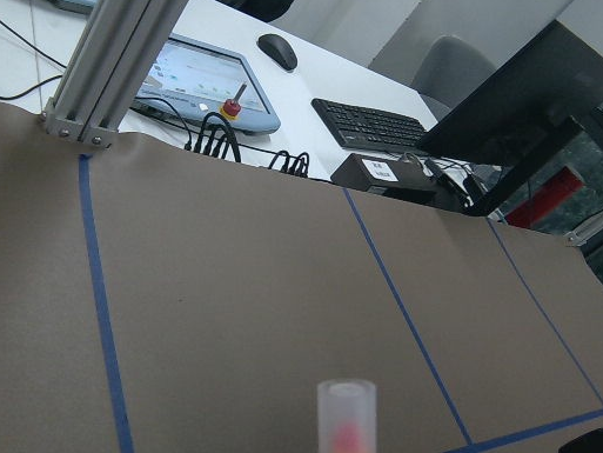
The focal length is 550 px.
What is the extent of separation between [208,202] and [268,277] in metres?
0.109

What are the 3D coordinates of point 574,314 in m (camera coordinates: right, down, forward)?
(0.526, 0.170, 1.049)

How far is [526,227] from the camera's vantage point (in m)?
1.355

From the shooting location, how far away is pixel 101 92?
1.706ft

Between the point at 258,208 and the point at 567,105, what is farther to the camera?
the point at 567,105

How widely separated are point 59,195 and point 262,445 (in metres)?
0.286

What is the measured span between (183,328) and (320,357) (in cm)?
15.3

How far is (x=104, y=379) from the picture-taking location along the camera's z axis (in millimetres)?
417

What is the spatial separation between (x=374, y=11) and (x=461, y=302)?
1.868m

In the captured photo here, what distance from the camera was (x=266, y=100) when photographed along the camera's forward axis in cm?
102.2

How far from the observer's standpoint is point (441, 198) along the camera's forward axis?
46.77 inches

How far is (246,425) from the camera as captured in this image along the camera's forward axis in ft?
1.526

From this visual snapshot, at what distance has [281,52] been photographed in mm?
1248

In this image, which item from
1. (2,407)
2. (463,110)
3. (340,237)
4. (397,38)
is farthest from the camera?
(397,38)

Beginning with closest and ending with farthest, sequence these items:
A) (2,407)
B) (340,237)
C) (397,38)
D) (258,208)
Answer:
(2,407) < (258,208) < (340,237) < (397,38)

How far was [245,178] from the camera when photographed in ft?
2.273

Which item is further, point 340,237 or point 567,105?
point 567,105

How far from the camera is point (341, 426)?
14.8 centimetres

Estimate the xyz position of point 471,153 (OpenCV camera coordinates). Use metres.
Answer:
(0.359, -0.154, 1.140)

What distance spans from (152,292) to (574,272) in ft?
3.341

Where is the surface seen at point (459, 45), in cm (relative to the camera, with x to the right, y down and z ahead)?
(61.2, -70.4, 209.2)

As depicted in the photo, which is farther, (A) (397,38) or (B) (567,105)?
(A) (397,38)

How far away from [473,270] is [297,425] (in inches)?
20.35
